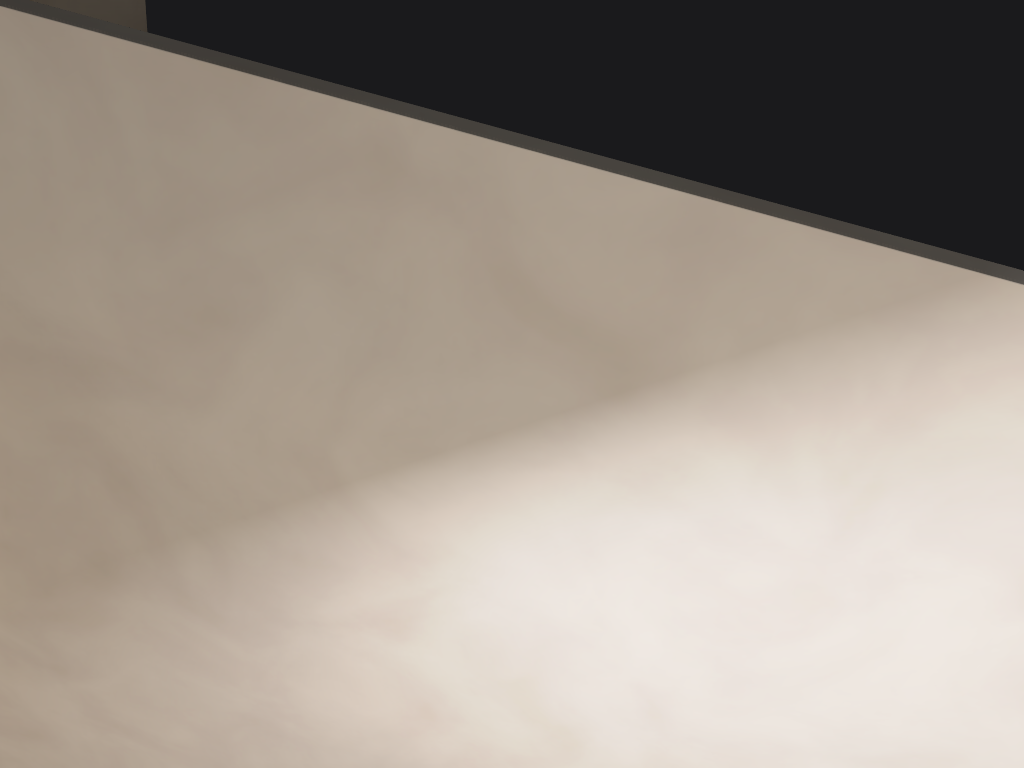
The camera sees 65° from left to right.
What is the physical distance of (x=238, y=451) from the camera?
56.03 inches

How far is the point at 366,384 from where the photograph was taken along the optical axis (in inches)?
50.44

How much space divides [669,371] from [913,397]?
333 millimetres

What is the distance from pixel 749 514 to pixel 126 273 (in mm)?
1047

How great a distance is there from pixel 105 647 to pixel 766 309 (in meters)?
1.680

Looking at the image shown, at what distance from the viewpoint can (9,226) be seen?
4.050 ft

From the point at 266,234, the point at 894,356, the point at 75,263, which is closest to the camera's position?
the point at 894,356

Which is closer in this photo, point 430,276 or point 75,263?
point 430,276

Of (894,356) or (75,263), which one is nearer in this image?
(894,356)

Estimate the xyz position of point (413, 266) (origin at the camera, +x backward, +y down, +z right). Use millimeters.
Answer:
(-1142, -167, -140)

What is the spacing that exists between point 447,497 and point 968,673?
3.133ft

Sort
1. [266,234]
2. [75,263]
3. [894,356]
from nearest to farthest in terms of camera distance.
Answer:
[894,356] < [266,234] < [75,263]

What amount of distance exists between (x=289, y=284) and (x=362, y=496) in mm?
422

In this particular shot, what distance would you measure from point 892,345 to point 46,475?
150.8cm

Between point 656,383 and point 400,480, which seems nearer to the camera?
point 656,383

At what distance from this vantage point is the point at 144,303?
1271mm

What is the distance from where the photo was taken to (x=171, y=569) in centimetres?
166.0

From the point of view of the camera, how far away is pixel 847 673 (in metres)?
1.457

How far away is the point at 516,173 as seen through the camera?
1.034 meters

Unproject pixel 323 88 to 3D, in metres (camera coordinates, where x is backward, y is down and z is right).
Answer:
(-1.038, -0.381, -0.243)

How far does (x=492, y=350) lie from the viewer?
119.8 cm

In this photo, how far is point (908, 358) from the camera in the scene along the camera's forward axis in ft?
3.543

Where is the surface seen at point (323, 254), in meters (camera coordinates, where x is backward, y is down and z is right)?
(-1.158, -0.186, -0.271)
